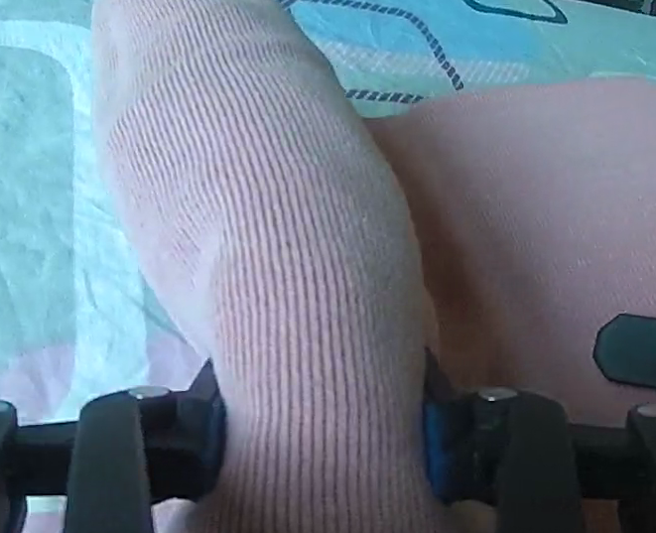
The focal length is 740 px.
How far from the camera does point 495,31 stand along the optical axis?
49.9cm

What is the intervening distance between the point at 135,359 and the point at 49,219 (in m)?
0.069

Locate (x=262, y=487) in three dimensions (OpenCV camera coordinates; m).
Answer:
(-0.011, 0.037, 0.120)

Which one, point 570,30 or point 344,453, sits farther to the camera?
point 570,30

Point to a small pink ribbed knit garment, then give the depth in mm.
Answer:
[246, 148], 158 mm

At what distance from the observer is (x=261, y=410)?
0.416 feet

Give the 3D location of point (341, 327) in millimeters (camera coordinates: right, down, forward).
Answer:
(2, 11, 133)

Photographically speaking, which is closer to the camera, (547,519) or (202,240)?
(547,519)

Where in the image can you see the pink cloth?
[584,188]

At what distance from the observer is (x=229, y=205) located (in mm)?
151

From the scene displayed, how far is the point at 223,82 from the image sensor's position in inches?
6.72

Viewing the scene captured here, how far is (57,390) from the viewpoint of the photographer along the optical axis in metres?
0.225

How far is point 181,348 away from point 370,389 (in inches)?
5.34

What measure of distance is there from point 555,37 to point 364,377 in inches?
18.49

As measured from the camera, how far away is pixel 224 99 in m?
0.167

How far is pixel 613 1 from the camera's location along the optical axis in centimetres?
279.2

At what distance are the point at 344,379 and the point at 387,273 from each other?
2.6cm

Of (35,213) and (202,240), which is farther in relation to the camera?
(35,213)

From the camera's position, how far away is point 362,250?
0.145 metres
